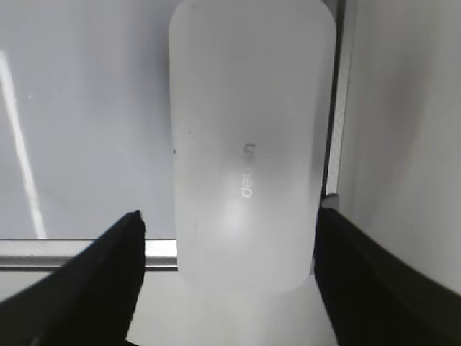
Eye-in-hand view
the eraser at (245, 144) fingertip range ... 1.7 inches
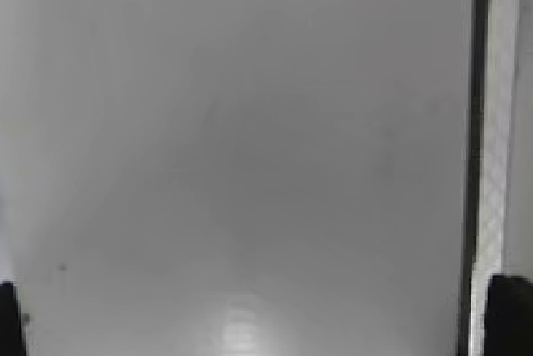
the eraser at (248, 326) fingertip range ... 0.3 inches
